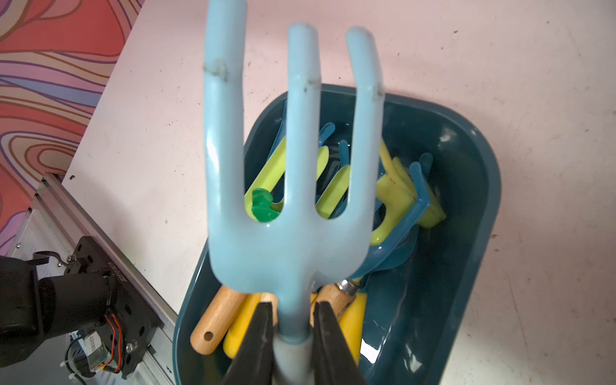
Prompt: Tell me which of the spot at (x=278, y=362) and the spot at (x=73, y=161) is more distant from the lens. Use a full sentence.
Response: Comparing the spot at (x=278, y=362) with the spot at (x=73, y=161), the object at greater depth is the spot at (x=73, y=161).

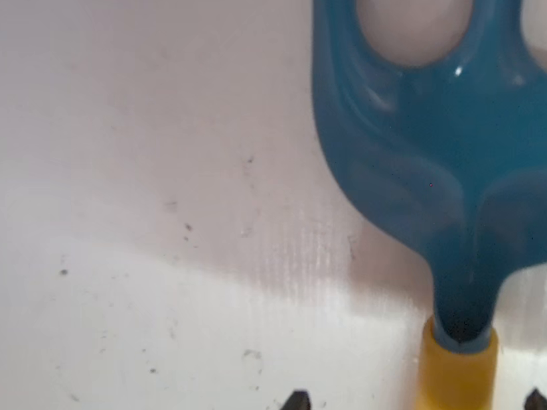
Prompt: Tell me which of the spot at (x=25, y=3) and the spot at (x=274, y=67) is more distant from the lens. Use a full sentence.
Response: Comparing the spot at (x=25, y=3) with the spot at (x=274, y=67), the object at greater depth is the spot at (x=25, y=3).

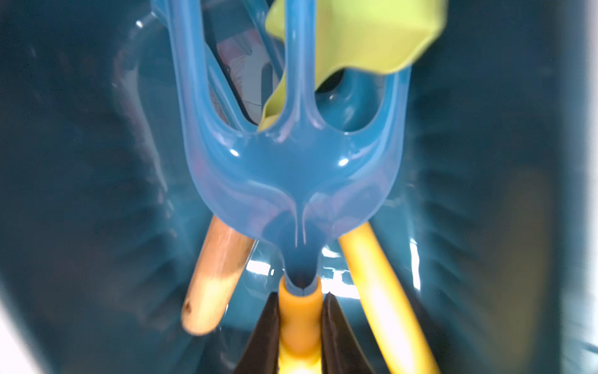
Prompt: Tell me which of the spot at (x=147, y=148) and the spot at (x=256, y=246) is more distant from the lens. Use a full sentence.
Response: Comparing the spot at (x=147, y=148) with the spot at (x=256, y=246), the object at greater depth is the spot at (x=256, y=246).

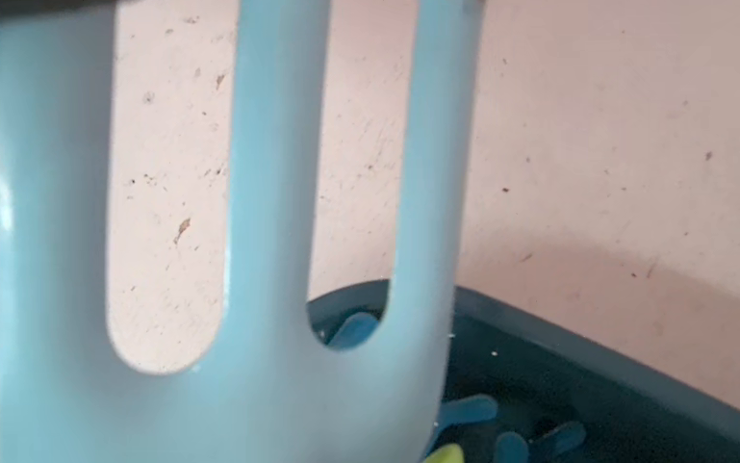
Prompt: Tell me which of the spot at (x=104, y=309) and the spot at (x=710, y=81) is more distant from the lens. Use a full sentence.
Response: Comparing the spot at (x=104, y=309) with the spot at (x=710, y=81), the object at greater depth is the spot at (x=710, y=81).

